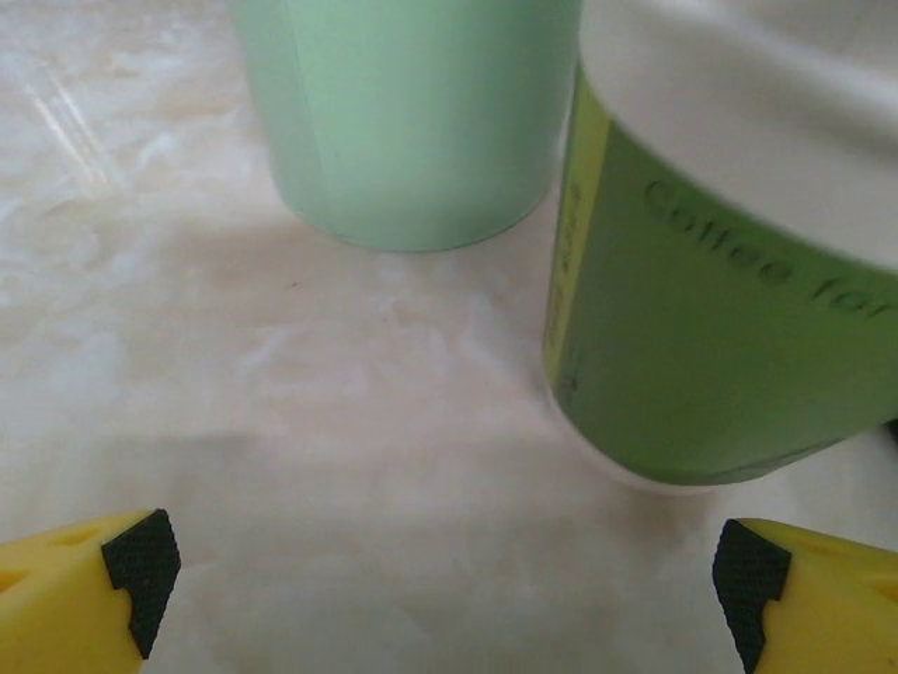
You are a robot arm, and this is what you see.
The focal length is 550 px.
1. Distance of the pale green cup located at (407, 120) from the lens in cm?
13.9 centimeters
2. For alignment with the pale green cup located at (407, 120), how should the TCP move across and up or down in its own frame in cm?
left 1.0 centimeters, then up 6.1 centimeters
